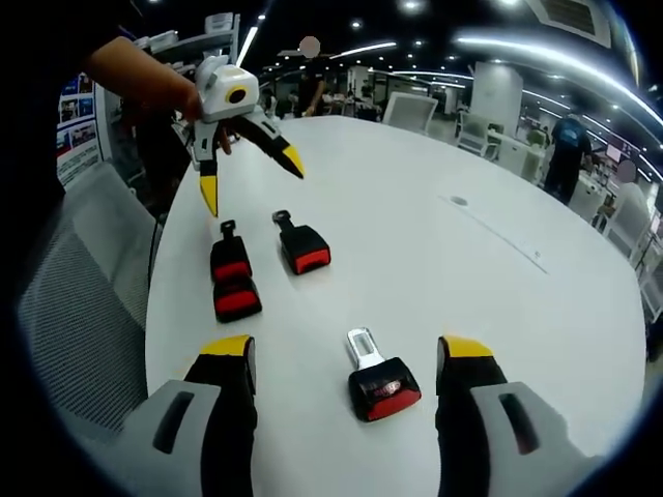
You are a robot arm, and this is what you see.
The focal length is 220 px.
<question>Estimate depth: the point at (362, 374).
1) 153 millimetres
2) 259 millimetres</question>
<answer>1) 153 millimetres</answer>
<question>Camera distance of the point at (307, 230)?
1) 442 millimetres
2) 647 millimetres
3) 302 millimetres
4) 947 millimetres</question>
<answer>3) 302 millimetres</answer>
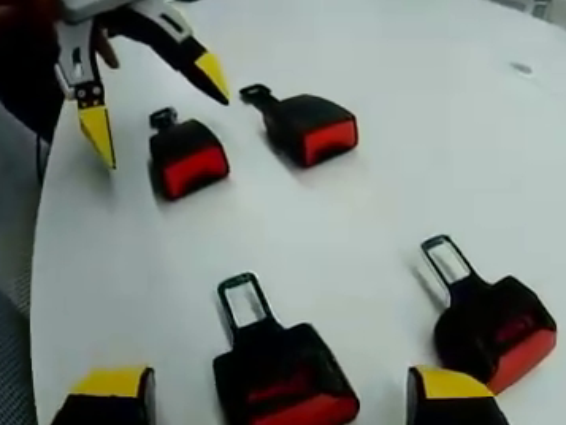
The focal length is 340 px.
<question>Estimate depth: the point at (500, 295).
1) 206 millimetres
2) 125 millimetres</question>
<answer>2) 125 millimetres</answer>
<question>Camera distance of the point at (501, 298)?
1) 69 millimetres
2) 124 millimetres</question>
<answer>2) 124 millimetres</answer>
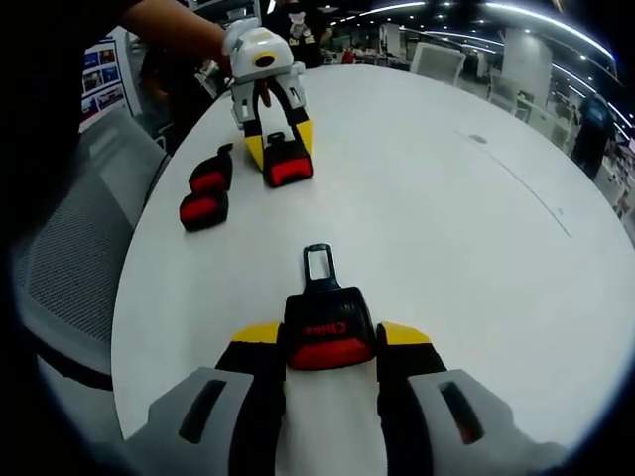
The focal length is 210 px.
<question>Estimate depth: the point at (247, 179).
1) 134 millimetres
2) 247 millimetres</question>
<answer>2) 247 millimetres</answer>
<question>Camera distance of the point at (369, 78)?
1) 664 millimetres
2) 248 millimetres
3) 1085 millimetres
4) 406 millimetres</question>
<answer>1) 664 millimetres</answer>
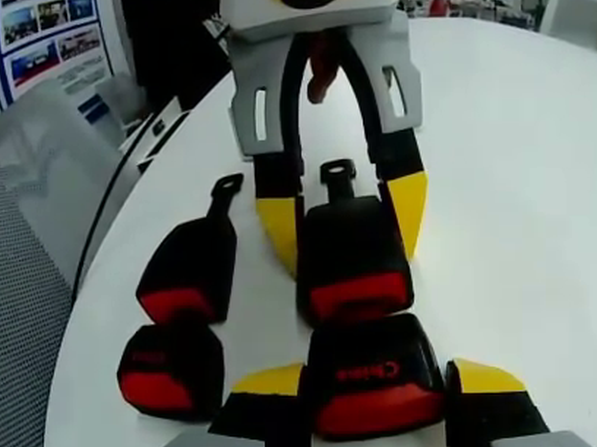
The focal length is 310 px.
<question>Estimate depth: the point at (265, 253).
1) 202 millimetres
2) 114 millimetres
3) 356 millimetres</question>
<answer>1) 202 millimetres</answer>
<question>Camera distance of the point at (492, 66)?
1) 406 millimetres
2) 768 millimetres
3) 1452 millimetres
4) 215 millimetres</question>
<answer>1) 406 millimetres</answer>
